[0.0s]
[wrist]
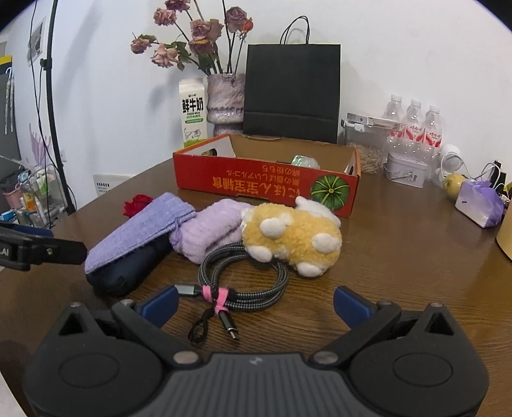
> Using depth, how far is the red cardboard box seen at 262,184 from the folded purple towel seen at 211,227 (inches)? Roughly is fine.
~6 inches
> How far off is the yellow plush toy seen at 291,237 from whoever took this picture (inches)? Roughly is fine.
That's 9 inches.
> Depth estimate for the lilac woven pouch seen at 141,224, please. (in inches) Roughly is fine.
Looks like 10 inches.
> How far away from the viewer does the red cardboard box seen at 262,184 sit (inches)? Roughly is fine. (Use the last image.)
Estimated at 15 inches.
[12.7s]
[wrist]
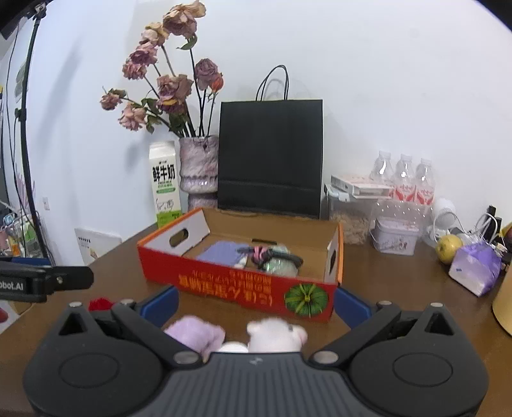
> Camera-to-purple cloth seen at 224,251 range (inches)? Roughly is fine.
18 inches from the camera.
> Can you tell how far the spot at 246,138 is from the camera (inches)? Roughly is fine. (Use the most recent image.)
It's 21 inches away.
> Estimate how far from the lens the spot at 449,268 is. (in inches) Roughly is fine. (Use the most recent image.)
16 inches from the camera.
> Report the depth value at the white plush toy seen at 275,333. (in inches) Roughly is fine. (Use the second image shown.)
The camera is 9 inches from the white plush toy seen at 275,333.
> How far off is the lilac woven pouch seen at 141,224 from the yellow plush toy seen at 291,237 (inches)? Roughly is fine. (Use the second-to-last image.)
Just about 7 inches.
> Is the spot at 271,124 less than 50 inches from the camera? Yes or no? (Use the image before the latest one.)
Yes
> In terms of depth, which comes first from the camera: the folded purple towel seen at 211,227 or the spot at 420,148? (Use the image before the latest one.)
The folded purple towel seen at 211,227 sits closer.
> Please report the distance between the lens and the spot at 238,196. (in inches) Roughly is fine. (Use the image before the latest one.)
Estimated at 16 inches.
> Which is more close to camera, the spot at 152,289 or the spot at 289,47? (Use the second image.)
The spot at 152,289 sits closer.
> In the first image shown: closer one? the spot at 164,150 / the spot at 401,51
The spot at 401,51, it seems.
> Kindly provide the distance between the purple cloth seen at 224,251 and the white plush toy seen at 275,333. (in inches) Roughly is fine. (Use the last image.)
That's roughly 10 inches.
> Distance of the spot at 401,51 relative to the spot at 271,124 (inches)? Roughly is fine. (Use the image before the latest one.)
18 inches or so.
